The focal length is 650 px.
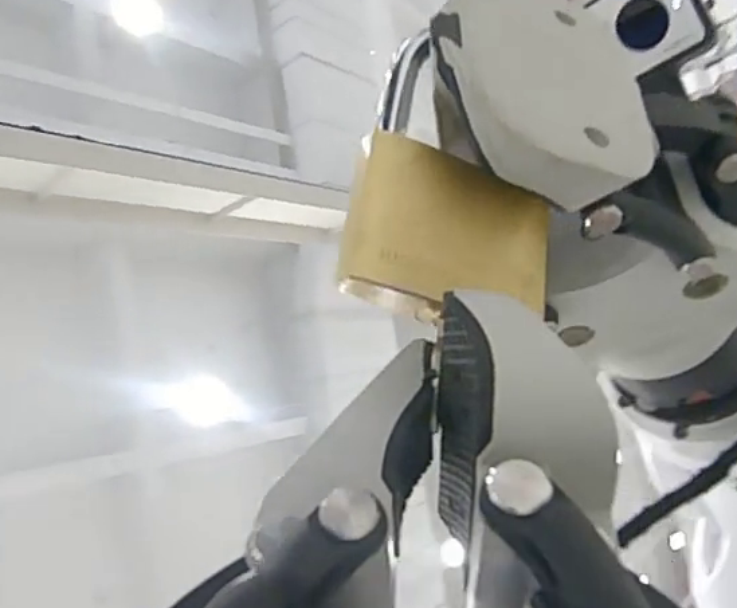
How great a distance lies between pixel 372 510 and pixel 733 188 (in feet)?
0.463

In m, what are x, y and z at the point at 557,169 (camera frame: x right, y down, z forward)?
(0.041, -0.028, 0.134)

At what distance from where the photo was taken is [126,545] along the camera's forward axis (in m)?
2.905

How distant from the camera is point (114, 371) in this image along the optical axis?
3046 mm

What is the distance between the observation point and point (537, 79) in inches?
5.47

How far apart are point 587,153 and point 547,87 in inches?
0.68

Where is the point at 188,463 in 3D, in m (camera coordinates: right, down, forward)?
(-0.871, 0.787, 3.190)

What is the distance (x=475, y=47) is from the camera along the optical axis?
13.8 cm

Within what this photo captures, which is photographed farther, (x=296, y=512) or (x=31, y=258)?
(x=31, y=258)

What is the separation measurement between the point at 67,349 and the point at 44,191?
2.339ft

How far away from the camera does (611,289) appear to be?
0.177 m

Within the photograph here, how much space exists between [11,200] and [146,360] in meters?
0.943

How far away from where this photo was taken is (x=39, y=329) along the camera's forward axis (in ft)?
9.414

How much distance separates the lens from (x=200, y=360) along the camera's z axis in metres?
3.411

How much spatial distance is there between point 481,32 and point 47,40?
11.703 feet

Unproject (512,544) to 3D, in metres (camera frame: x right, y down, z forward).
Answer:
(0.020, 0.032, 0.084)

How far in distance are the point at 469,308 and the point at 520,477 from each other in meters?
0.036

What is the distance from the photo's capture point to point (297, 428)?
3708 mm

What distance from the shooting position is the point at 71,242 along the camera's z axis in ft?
9.980
